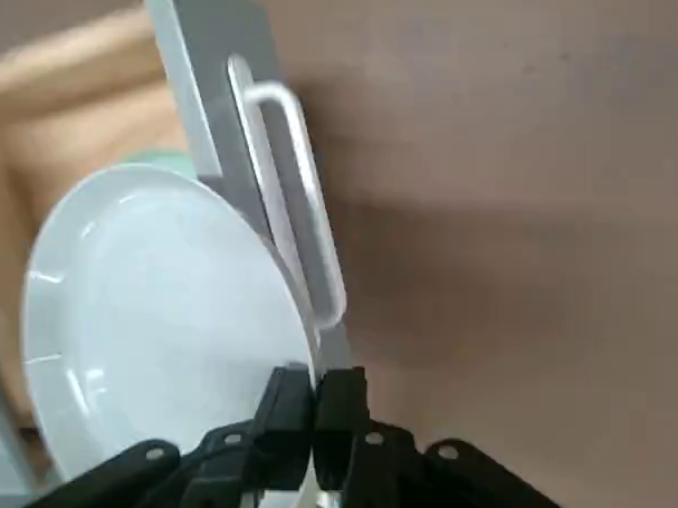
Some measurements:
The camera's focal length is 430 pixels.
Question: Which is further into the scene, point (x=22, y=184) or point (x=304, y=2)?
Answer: Point (x=304, y=2).

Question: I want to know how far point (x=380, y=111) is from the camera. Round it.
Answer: 0.50 metres.

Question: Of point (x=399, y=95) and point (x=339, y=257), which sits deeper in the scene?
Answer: Point (x=339, y=257).

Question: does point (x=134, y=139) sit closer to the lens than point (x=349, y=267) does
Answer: Yep.

